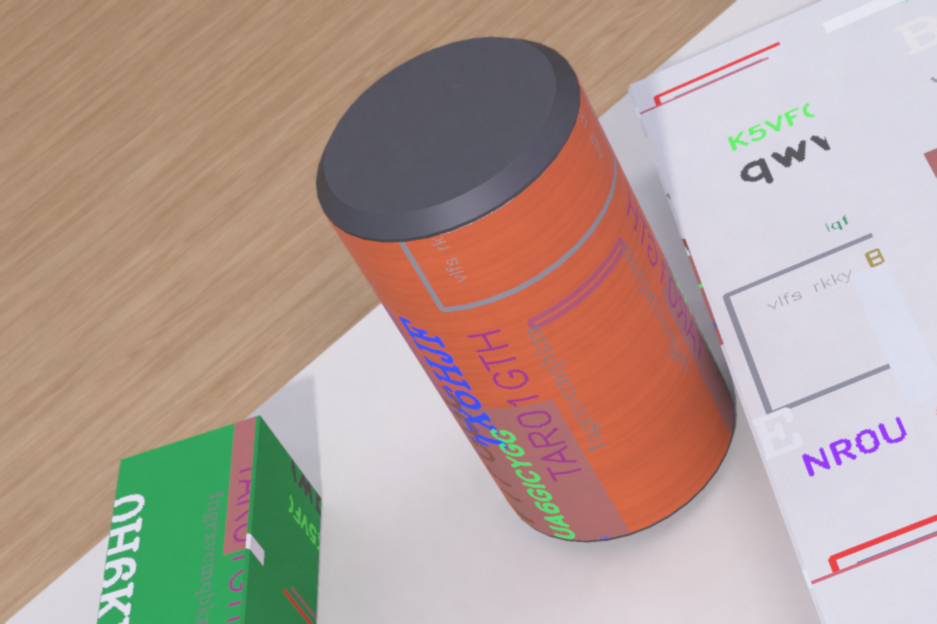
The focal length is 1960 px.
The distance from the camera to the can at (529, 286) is 442 mm.
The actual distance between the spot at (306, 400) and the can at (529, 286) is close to 167 mm.
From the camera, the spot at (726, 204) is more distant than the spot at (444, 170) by 90 mm.
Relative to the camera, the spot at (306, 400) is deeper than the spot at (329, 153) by 135 mm.
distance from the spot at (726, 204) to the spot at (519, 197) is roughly 114 mm
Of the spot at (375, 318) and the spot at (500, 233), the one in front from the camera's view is the spot at (500, 233).
